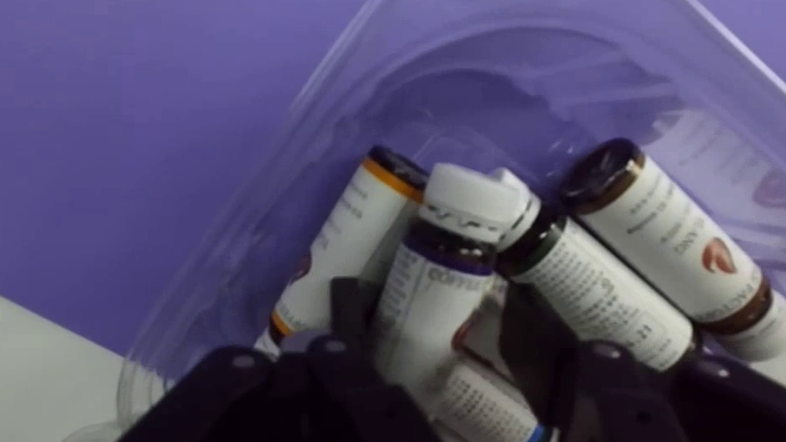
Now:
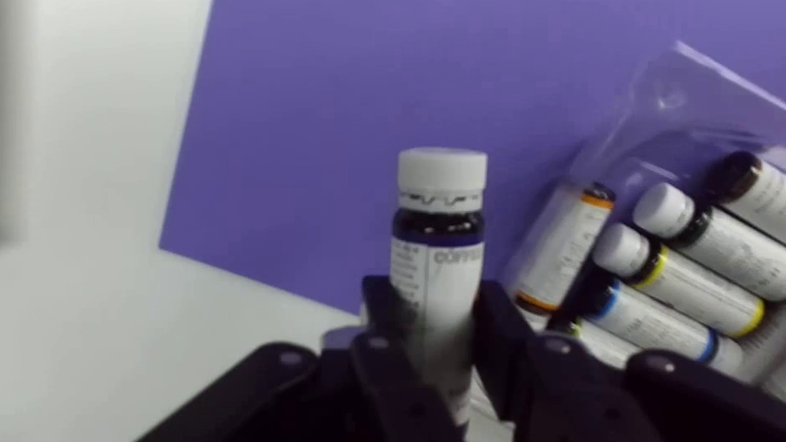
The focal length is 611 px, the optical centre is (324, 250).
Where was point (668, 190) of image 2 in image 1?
[504, 177]
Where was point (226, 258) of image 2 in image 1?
out of view
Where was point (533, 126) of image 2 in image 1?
[317, 39]
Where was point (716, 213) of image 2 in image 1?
[570, 226]
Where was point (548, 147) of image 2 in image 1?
[338, 80]
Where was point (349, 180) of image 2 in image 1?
[14, 75]
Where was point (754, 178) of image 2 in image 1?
[632, 179]
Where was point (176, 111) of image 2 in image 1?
out of view
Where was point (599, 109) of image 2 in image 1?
[419, 30]
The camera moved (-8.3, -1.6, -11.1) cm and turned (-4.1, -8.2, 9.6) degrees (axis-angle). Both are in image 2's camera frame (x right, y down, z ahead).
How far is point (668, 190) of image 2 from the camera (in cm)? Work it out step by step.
Match in image 1: (504, 177)
Lens distortion: small
Without the rotation = (504, 177) rotated by (4.1, 8.2, -9.6) degrees = (587, 88)
Shift in y = 88 - 190 = -102 px
Pixels from centre = 88 - 250 = -162 px
Depth = (focal length * move down - pixels from centre * move ahead) / shift = (611 * (-1.6) - (-162) * (-11.1)) / (-102) = (-977.6 - 1798.2) / (-102) = -2775.8 / (-102) = 27.2 cm
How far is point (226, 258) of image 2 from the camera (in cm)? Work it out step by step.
Match in image 1: out of view, so can't triangulate
Depth ≈ 31.6 cm
